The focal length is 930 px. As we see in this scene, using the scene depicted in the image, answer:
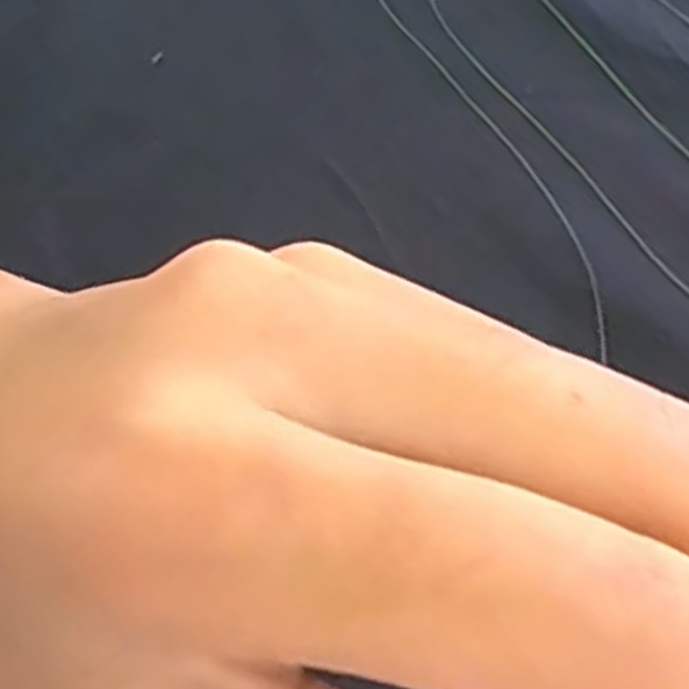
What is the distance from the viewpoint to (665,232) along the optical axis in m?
0.323

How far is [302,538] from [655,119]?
0.289 metres

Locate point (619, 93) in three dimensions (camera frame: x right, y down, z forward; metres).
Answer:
(0.095, -0.088, 0.328)

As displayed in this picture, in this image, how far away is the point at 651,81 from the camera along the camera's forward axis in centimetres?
32.8

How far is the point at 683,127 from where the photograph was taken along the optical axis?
1.074 feet

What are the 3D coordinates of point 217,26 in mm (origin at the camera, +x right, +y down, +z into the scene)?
(-49, -123, 343)

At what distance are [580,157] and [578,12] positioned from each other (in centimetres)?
5.5

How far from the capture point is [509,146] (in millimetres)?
327

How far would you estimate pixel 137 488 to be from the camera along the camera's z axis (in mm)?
79

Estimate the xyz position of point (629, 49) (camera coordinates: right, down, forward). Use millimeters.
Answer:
(100, -105, 330)

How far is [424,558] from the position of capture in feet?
0.255

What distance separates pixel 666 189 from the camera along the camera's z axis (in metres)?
0.326

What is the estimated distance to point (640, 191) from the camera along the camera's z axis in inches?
12.82

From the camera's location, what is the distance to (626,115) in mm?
328
